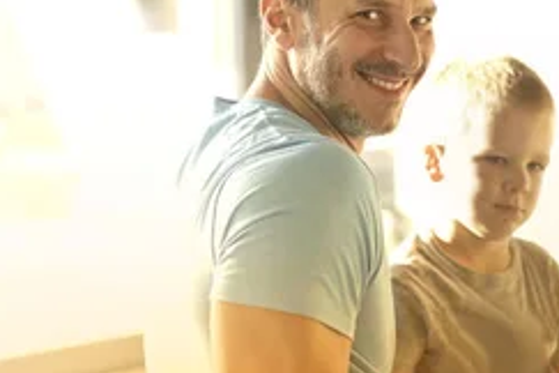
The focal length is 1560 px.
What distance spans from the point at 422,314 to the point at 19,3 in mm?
1239

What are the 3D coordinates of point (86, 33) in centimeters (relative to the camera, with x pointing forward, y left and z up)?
(310, 38, 30)

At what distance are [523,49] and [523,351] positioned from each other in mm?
1517

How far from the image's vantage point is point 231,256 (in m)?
1.49

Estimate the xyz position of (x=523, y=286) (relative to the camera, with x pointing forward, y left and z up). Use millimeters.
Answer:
(2206, -345, -142)

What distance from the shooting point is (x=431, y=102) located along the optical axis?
2.28 meters

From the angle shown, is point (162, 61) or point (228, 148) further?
point (162, 61)

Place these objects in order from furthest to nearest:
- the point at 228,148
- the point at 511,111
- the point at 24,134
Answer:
the point at 24,134, the point at 511,111, the point at 228,148

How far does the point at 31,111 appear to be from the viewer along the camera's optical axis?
305 cm

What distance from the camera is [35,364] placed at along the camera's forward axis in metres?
3.00

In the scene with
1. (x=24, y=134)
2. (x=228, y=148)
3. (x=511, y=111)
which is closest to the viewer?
(x=228, y=148)

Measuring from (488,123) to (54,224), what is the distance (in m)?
1.21

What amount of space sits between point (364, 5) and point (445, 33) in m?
1.84

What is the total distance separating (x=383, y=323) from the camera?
1606 millimetres

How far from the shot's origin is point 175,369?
1.68 m

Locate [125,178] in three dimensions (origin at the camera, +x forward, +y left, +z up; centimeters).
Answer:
(318, 31, 2)

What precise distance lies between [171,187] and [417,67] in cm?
143

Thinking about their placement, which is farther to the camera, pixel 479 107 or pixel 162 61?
pixel 162 61

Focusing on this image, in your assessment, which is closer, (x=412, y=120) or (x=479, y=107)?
(x=479, y=107)

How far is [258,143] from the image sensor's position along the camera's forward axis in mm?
1555

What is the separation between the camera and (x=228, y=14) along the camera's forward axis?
3.29 m

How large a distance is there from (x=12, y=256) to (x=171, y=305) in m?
1.42

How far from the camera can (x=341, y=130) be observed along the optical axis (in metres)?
1.79
